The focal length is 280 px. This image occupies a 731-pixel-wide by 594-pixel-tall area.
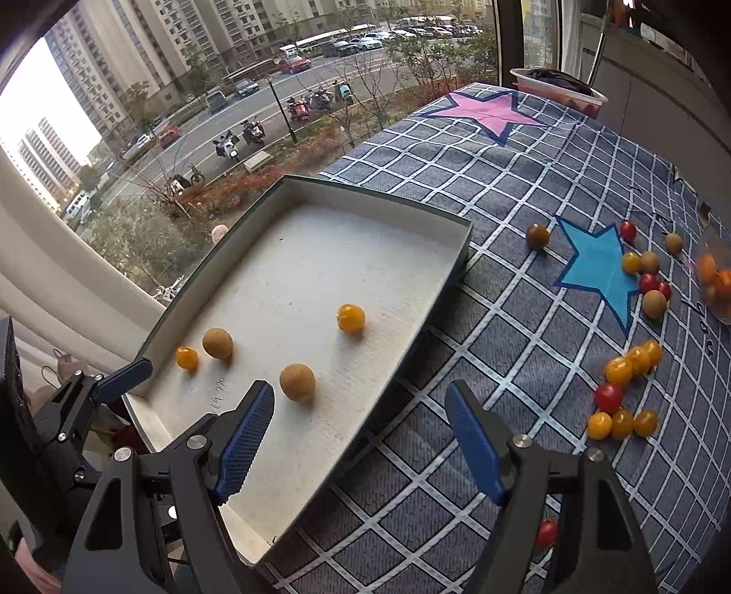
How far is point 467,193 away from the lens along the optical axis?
25.4 centimetres

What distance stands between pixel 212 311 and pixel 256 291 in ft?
0.173

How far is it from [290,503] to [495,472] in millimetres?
155

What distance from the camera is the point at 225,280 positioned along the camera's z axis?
0.267m

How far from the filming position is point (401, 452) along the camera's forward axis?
6.48 inches

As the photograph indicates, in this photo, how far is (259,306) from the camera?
0.239 metres

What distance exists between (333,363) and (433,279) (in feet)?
0.331

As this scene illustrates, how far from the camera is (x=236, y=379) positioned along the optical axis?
0.686 feet

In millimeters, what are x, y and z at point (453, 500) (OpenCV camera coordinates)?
(60, 119, 142)

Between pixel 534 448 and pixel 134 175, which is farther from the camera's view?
pixel 134 175

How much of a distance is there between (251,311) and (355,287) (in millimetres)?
96

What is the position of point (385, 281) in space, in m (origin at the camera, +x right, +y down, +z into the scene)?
(0.022, -0.025, 0.224)

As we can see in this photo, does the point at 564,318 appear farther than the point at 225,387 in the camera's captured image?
No

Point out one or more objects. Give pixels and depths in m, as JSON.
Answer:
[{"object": "pink star", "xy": [484, 112], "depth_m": 0.342}, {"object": "blue checked cloth", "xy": [457, 320], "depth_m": 0.199}, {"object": "blue star", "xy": [594, 270], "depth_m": 0.186}]

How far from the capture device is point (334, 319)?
0.217 m

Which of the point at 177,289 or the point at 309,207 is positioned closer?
the point at 309,207

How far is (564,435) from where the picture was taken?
0.140 meters

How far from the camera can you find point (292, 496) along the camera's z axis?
0.160 meters
